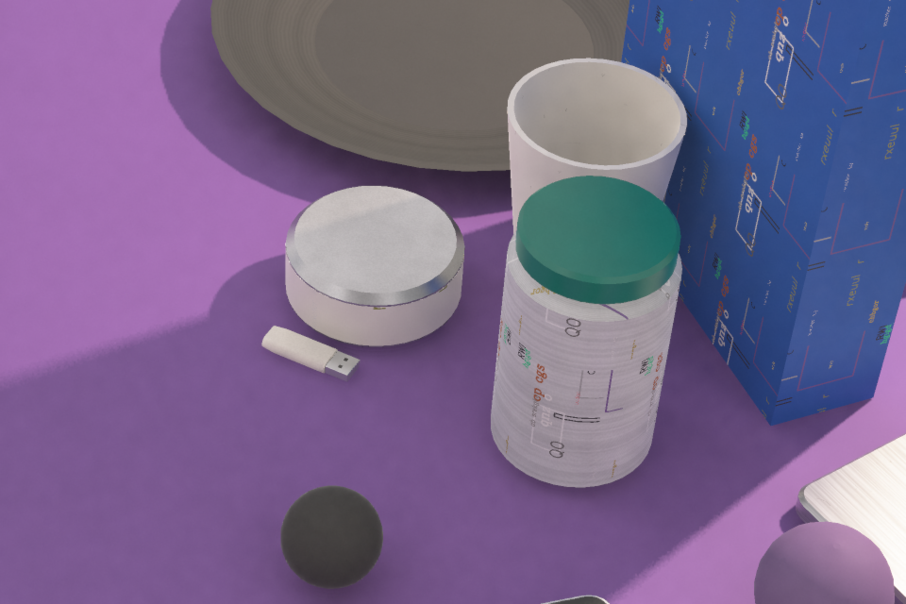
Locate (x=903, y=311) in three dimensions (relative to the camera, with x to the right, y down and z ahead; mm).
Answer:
(221, 5, 1011)

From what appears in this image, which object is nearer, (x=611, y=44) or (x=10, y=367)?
(x=10, y=367)

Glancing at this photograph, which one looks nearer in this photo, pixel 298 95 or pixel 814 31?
pixel 814 31

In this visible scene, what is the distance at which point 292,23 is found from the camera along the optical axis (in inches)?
45.06

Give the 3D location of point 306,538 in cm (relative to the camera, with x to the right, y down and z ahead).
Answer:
(-6.0, 9.6, 83.9)

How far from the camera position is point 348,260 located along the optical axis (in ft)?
3.16

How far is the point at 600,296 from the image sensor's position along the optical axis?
832 mm

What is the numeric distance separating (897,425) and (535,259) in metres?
0.22

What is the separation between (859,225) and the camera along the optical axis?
87.5 cm

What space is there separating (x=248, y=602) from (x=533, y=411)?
5.72 inches

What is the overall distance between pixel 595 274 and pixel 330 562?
0.16 metres

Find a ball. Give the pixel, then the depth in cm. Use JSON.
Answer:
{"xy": [331, 537], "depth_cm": 83.7}

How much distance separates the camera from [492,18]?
1.17 metres

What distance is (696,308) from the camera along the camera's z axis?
0.99 m

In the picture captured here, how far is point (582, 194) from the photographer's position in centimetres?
86.4

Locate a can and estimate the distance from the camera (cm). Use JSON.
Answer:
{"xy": [374, 266], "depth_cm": 96.1}

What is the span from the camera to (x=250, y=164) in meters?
1.06

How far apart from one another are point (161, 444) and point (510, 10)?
14.88 inches

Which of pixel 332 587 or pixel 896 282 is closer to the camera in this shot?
pixel 332 587
